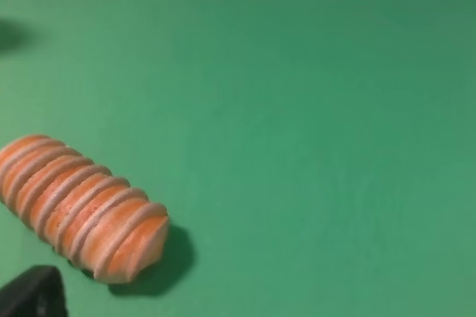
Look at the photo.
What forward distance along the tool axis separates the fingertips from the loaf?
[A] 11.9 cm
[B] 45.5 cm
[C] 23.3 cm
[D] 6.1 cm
C
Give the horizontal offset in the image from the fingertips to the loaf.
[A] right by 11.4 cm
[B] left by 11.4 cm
B
